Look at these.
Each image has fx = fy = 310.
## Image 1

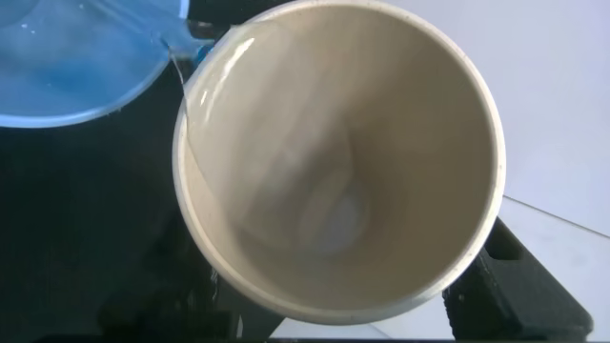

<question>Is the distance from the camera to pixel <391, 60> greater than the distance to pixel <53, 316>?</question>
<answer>nope</answer>
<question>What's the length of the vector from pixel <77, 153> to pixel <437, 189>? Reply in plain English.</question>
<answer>Measured in 3D, the distance from pixel <77, 153> to pixel <437, 189> is 201 millimeters.</answer>
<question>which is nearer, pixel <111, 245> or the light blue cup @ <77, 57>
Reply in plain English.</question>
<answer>Between the light blue cup @ <77, 57> and pixel <111, 245>, the nearer to the camera turns out to be the light blue cup @ <77, 57>.</answer>
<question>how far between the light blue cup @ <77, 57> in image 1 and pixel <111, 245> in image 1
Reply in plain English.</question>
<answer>The light blue cup @ <77, 57> in image 1 and pixel <111, 245> in image 1 are 154 millimeters apart.</answer>
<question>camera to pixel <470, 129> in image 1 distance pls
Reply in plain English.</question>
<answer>From the lens, pixel <470, 129> in image 1 is about 79 millimeters away.</answer>
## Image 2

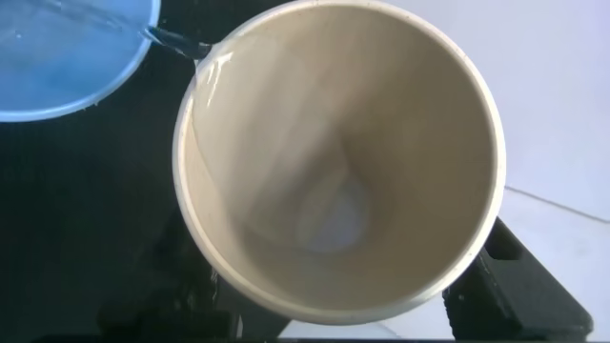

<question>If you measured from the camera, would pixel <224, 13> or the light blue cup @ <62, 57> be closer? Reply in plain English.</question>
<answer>Of pixel <224, 13> and the light blue cup @ <62, 57>, the one in front from the camera's view is the light blue cup @ <62, 57>.</answer>
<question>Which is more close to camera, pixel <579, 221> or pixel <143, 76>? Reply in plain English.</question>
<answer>From the camera's viewpoint, the closer of pixel <579, 221> and pixel <143, 76> is pixel <143, 76>.</answer>
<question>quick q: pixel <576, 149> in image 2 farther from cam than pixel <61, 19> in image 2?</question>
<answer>yep</answer>
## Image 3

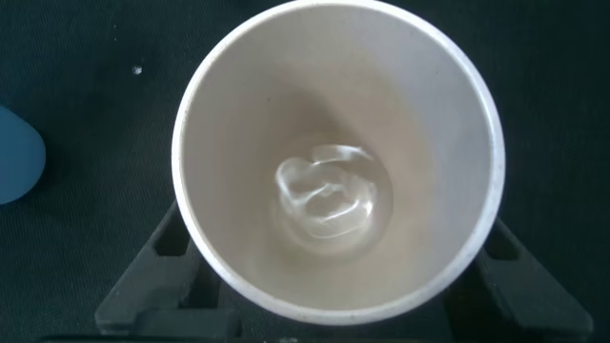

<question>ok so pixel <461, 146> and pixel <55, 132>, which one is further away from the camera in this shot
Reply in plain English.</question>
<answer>Depth comparison of pixel <461, 146> and pixel <55, 132>: the farther is pixel <55, 132>.</answer>
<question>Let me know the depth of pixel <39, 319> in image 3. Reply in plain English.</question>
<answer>The range from the camera to pixel <39, 319> in image 3 is 167 millimeters.</answer>
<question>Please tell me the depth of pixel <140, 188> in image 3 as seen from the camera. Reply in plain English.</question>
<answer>The range from the camera to pixel <140, 188> in image 3 is 179 millimeters.</answer>
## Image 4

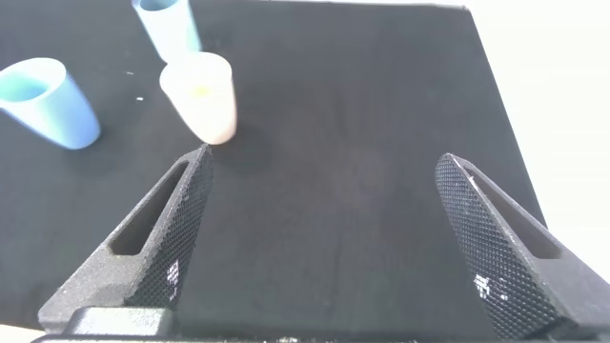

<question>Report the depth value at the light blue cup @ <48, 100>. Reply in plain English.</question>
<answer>From the viewpoint of this photo, the light blue cup @ <48, 100> is 352 millimeters away.</answer>
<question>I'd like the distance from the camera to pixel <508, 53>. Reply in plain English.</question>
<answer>Pixel <508, 53> has a depth from the camera of 533 millimeters.</answer>
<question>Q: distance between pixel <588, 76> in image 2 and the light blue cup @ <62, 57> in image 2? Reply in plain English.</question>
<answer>The distance from pixel <588, 76> in image 2 to the light blue cup @ <62, 57> in image 2 is 523 millimeters.</answer>
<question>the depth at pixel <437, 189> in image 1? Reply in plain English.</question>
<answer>The camera sees pixel <437, 189> in image 1 at a depth of 92 millimeters.</answer>
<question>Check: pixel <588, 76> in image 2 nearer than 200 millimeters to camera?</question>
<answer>nope</answer>
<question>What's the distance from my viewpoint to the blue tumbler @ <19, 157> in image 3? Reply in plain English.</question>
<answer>The range from the camera to the blue tumbler @ <19, 157> in image 3 is 169 millimeters.</answer>
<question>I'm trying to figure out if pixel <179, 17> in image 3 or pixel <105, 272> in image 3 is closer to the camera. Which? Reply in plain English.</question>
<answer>Of pixel <179, 17> in image 3 and pixel <105, 272> in image 3, the one in front from the camera's view is pixel <105, 272> in image 3.</answer>
